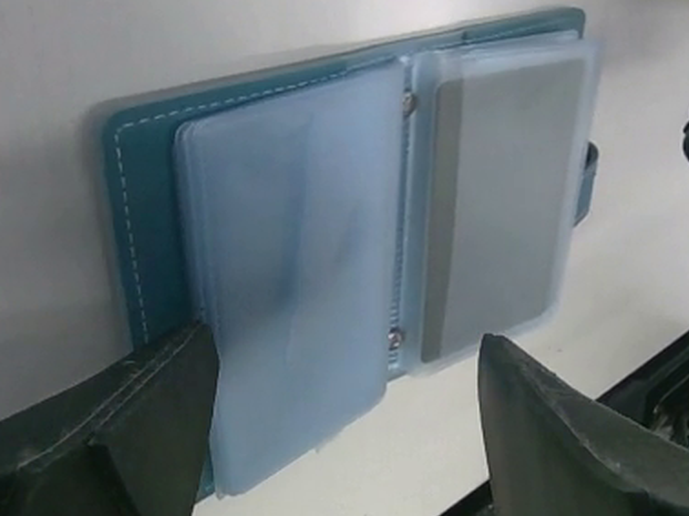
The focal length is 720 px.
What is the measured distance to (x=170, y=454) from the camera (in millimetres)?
117

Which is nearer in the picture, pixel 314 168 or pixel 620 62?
pixel 314 168

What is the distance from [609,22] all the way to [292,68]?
0.438ft

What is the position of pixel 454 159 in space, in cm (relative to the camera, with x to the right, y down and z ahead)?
(2.9, -2.6, 18.8)

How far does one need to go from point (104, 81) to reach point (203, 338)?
0.051 m

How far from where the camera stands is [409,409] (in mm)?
240

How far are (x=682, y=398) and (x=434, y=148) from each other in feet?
1.150

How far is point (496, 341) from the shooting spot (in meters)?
0.130

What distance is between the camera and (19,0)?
114mm

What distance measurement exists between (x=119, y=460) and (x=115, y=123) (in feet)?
0.210

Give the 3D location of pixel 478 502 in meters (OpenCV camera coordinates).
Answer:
(0.060, 0.110, 0.317)

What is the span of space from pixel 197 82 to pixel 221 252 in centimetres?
3.4

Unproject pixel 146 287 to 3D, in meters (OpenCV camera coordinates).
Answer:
(-0.040, 0.006, 0.147)

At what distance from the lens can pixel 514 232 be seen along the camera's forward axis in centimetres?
21.6

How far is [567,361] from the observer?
0.319 meters

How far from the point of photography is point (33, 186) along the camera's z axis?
0.127 meters

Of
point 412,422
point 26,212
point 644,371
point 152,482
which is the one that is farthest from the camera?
point 644,371

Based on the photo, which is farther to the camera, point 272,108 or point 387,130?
point 387,130

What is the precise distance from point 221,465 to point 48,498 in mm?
101

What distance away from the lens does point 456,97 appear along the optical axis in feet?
0.594

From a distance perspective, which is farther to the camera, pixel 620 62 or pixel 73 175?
pixel 620 62

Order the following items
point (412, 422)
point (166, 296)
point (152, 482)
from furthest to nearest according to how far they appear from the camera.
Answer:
1. point (412, 422)
2. point (166, 296)
3. point (152, 482)

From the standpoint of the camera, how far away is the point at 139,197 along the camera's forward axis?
13.9 centimetres
